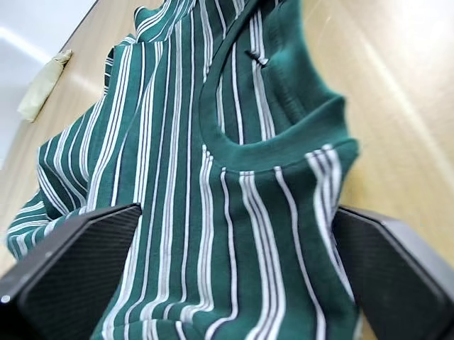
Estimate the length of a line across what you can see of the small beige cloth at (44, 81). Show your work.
Actual span ≈ 19.6 cm
Edge pixels: (23, 117), (62, 51)
Apparent span = sqrt((62 - 23)^2 + (117 - 51)^2) = 77 px
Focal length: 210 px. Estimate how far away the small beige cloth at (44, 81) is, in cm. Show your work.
Depth = focal length * actual span / apparent span = 210 * 19.6 / 77 = 53.5 cm
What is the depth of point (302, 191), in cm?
9.5
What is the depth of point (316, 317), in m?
0.084
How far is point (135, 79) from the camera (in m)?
0.235
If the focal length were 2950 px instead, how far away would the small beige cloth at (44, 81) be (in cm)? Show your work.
Depth = focal length * actual span / apparent span = 2950 * 19.6 / 77 = 750.9 cm
